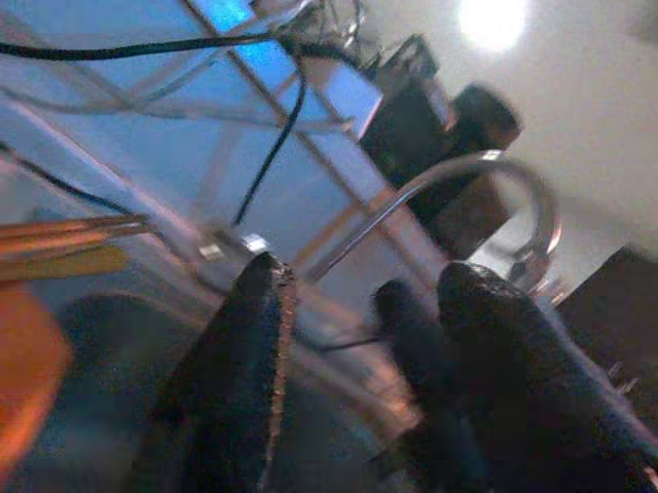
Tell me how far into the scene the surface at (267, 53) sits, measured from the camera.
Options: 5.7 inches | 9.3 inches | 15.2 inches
15.2 inches
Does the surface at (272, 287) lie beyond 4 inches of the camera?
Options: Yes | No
No
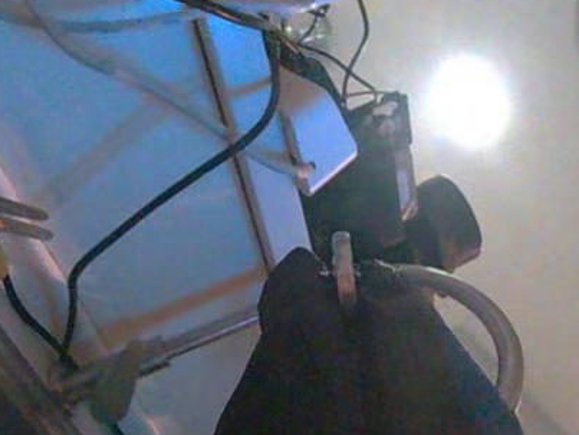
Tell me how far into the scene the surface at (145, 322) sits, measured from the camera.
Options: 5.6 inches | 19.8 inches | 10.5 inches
19.8 inches
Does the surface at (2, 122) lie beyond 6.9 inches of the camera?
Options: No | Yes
Yes
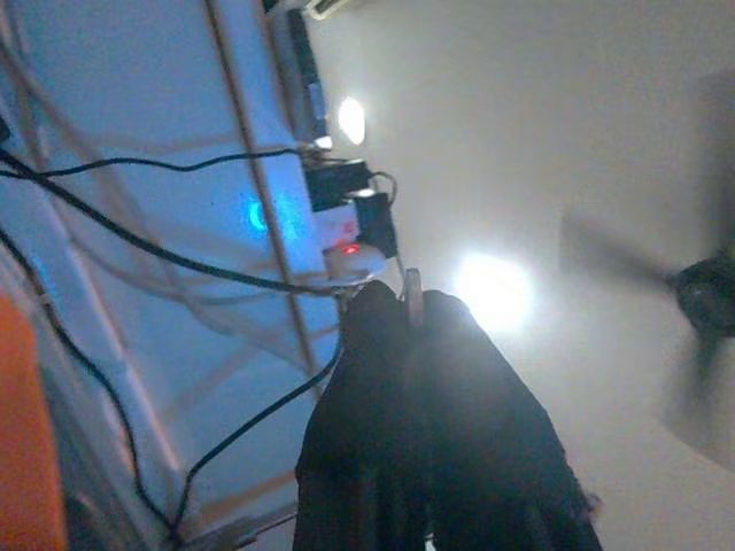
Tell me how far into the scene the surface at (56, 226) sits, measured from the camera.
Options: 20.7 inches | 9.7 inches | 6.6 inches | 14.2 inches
14.2 inches
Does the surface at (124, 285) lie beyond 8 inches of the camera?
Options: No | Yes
Yes
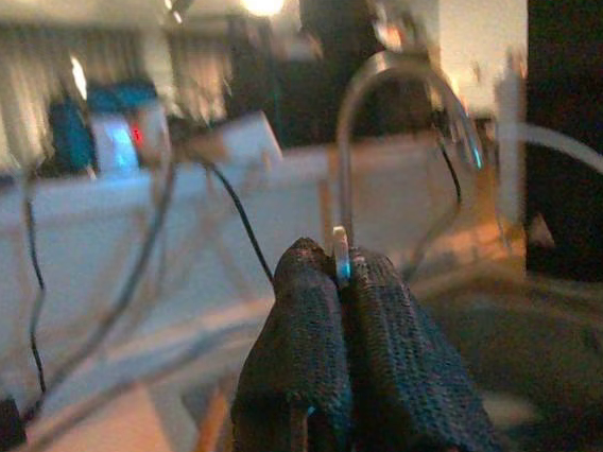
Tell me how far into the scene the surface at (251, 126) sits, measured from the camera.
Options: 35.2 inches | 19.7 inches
19.7 inches
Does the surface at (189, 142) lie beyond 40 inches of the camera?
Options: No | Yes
No
